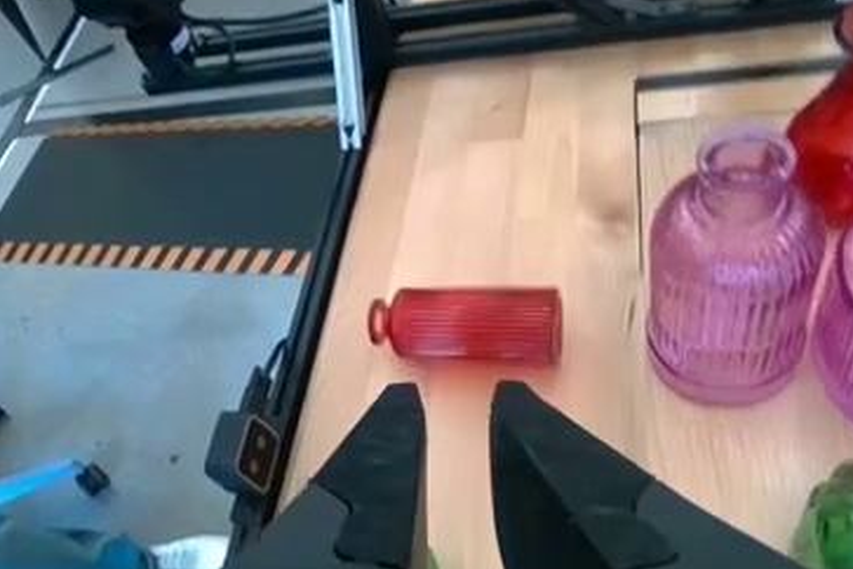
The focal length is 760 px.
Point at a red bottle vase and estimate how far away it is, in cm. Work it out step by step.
Pixel: (471, 327)
Edge pixels: (367, 326), (560, 326)
Size in the image = 560 − 367 = 193 px
True size ≈ 14.0 cm
Distance = focal length × true size / size in the image = 760 × 14.0 / 193 = 55.1 cm
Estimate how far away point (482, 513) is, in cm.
48.9
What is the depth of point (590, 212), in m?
0.592
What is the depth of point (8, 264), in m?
2.048
